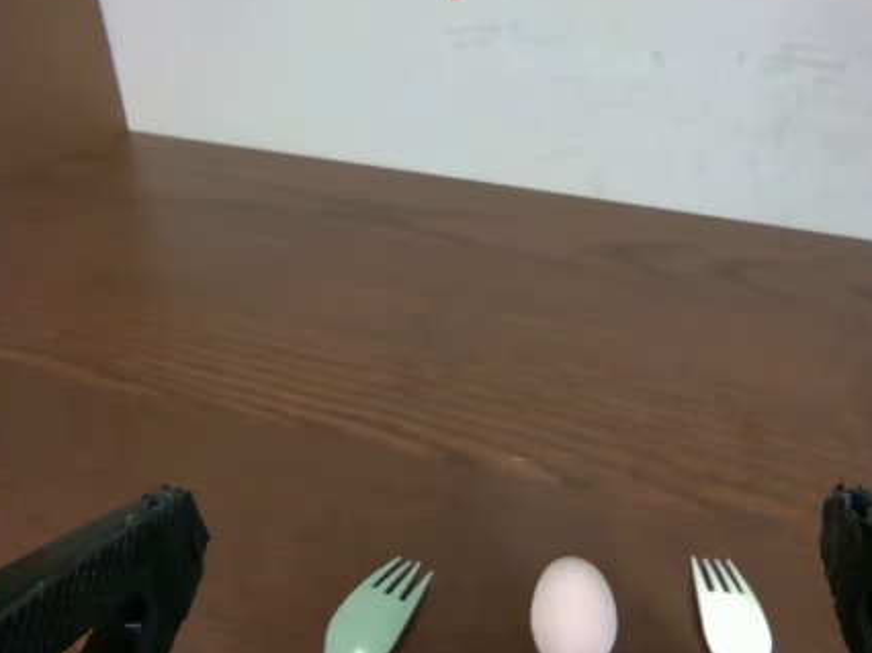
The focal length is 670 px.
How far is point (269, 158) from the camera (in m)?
0.66
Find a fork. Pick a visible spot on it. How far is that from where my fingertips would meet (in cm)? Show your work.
Where the fingertips would meet: at (500, 525), depth ≈ 9.5 cm
Fork: at (735, 625), depth ≈ 25.5 cm
Forward = object depth - fingertip depth = 25.5 - 9.5 = 16.0 cm
Right of the fingertips ≈ 8.9 cm
Down from the fingertips ≈ 9.6 cm
Total distance = √(forward² + right² + down²) = √(16.0² + 8.9² + 9.6²) = 20.7 cm
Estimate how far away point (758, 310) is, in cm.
47.3
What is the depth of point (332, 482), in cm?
31.6
